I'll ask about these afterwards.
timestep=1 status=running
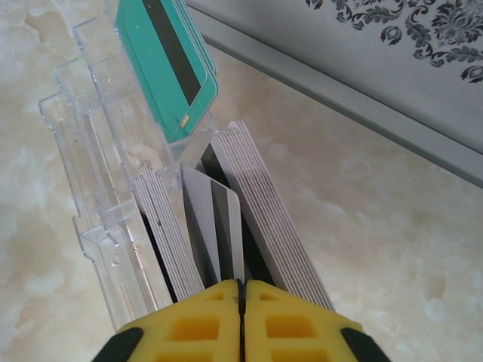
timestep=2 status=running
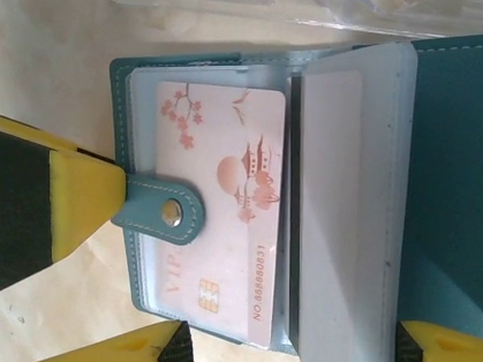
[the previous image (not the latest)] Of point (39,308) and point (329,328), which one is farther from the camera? The more distant is point (39,308).
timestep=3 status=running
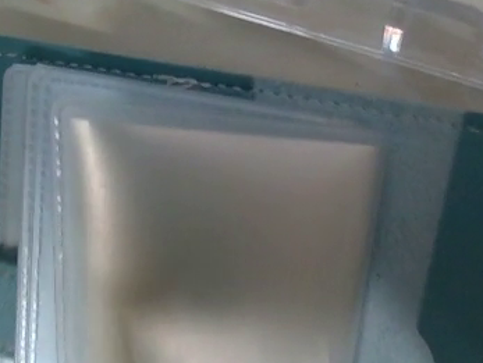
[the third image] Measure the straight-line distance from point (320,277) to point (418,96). Close to 1.6 inches.
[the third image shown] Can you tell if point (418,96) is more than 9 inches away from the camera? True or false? False
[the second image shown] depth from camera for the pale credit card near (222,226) It's roughly 6.1 inches from the lens.
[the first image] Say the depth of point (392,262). 8.0 inches, roughly.
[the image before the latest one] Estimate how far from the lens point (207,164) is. Roughly 6.1 inches from the viewpoint.
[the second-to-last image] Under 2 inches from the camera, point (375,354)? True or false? False
